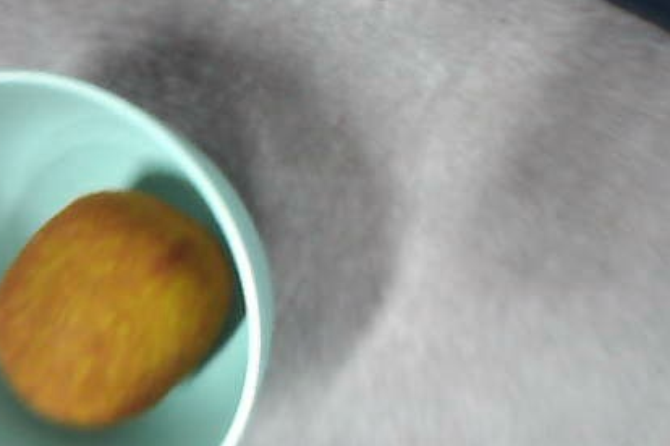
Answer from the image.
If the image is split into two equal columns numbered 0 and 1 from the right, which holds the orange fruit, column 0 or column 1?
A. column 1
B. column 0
A.

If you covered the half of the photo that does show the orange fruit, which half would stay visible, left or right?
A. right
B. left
A.

